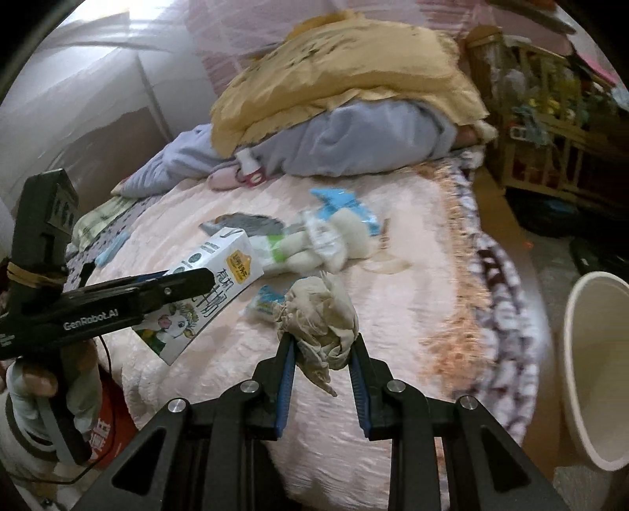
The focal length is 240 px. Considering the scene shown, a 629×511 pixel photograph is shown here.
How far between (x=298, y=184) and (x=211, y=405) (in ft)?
1.633

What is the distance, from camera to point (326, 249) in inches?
9.72

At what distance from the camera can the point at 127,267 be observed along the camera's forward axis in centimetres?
52.9

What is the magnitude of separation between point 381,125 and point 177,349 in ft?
1.327

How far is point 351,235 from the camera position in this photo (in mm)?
276

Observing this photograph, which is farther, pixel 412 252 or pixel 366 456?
pixel 412 252

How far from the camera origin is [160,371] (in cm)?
25.4

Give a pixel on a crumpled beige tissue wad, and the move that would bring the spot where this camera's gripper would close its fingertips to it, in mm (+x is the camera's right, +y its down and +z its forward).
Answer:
[320, 314], offset (1, -20, -23)

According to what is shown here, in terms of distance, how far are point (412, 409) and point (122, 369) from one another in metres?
0.415

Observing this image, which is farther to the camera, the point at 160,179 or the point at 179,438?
the point at 160,179

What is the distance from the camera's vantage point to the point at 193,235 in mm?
508

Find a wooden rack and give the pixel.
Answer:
[550, 130]

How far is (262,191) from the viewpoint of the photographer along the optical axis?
1.809 feet

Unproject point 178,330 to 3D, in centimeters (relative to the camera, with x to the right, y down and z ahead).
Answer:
(-9.9, 3.7, 15.1)

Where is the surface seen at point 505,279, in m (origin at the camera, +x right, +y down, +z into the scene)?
(0.194, 0.001, 0.194)

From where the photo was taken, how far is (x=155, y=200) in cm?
89.6

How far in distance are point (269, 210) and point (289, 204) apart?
4.6cm

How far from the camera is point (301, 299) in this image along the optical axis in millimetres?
117

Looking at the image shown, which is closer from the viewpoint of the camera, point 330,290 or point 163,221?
point 330,290

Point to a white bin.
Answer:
(597, 370)
